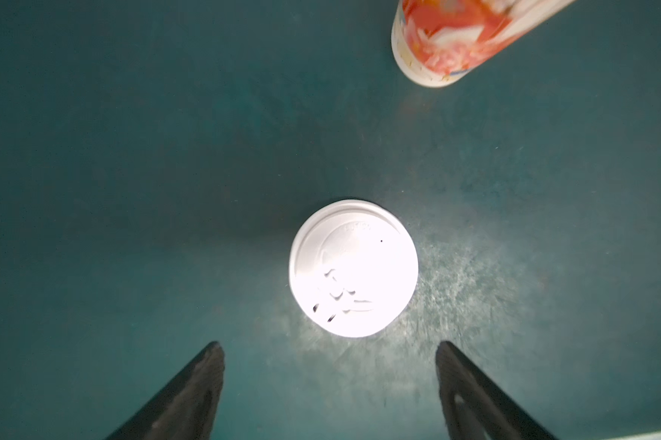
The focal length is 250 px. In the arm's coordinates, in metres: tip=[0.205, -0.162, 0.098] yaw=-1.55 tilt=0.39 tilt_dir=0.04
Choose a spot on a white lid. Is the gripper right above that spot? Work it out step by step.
White lid: pixel (353, 257)
Going straight down, the gripper lands at: (330, 288)
Offset right in the image ≈ 0.016 m
Offset up in the image ≈ 0.020 m
Image right, in the arm's axes = (cos(yaw), sin(yaw)) = (cos(-1.55), sin(-1.55)) = (0.021, -1.000)
Image up, in the arm's axes = (-sin(yaw), cos(yaw)) = (1.000, 0.021)
Move = offset right · image right + offset up · image up = 0.016 · (0.021, -1.000) + 0.020 · (1.000, 0.021) = (0.020, -0.016) m
New position = tip + move = (0.205, -0.162) + (0.020, -0.016) = (0.225, -0.178) m
Length of the move = √(0.020² + (-0.016)²) = 0.026 m
Lined up (within 0.02 m)? 0.026 ≥ 0.02, so no
